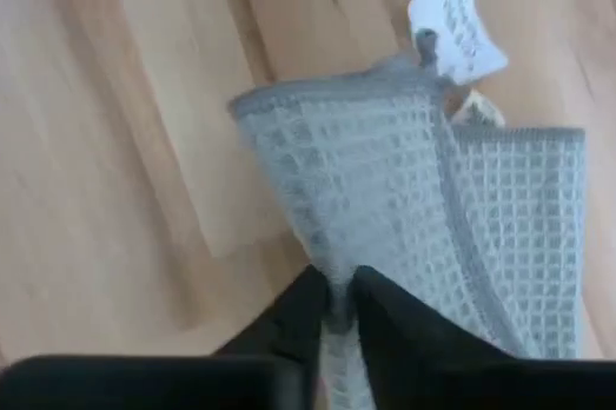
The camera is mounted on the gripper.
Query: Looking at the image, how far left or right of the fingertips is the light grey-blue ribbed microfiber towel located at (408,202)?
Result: right: 2.3 centimeters
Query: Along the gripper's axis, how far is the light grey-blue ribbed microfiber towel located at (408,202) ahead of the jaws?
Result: about 3.2 centimeters
